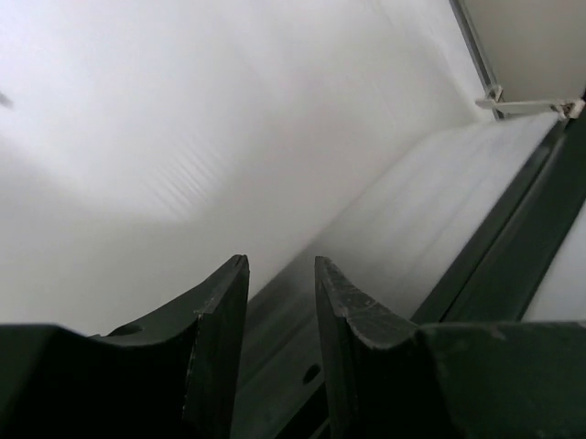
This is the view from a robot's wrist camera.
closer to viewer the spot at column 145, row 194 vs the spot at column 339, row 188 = the spot at column 145, row 194
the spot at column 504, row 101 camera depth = 0.330 meters
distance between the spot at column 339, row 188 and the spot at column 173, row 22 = 0.139 meters
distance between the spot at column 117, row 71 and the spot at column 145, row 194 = 0.061 meters
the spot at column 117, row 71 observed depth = 0.174 meters
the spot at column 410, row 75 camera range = 0.272 meters
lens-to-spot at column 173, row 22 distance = 0.184 meters
